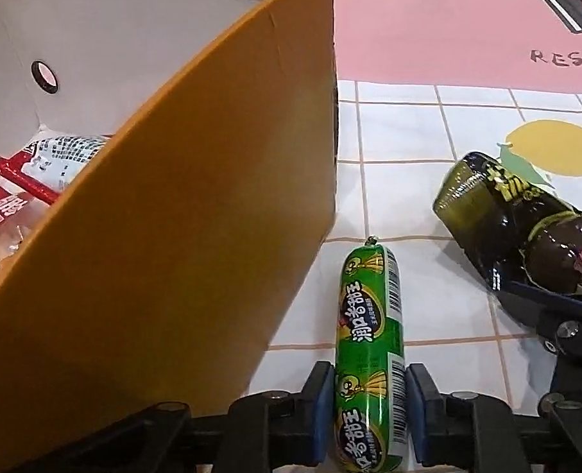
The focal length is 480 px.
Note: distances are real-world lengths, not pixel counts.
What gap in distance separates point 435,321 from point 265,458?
0.12 m

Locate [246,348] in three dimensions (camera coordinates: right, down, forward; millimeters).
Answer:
(-15, 37, 156)

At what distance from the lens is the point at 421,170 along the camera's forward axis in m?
0.23

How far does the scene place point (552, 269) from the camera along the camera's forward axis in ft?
0.50

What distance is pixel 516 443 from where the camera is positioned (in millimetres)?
73

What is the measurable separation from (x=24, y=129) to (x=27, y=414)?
25.3 cm

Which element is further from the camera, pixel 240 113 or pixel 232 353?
pixel 232 353

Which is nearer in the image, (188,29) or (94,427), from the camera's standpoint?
(94,427)

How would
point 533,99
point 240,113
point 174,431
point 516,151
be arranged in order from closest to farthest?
point 174,431
point 240,113
point 516,151
point 533,99

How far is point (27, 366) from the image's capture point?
6.8 cm

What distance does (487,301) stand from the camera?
0.18 m

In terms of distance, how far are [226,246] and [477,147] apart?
0.551 feet

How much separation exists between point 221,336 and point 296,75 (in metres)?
0.08

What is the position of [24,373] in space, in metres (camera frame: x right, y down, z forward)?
(-0.045, 0.021, 0.067)

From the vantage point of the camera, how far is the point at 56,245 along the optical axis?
7.0cm

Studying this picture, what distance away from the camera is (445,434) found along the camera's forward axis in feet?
0.31

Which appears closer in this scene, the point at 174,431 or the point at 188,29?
the point at 174,431

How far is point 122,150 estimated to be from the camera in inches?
3.09

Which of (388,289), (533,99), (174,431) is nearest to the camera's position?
(174,431)

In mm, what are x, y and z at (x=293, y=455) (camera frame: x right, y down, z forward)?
(-1, 48, 99)

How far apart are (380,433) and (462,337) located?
6.2 cm

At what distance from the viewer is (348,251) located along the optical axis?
7.96 inches

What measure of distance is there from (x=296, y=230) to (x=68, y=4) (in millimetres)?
153
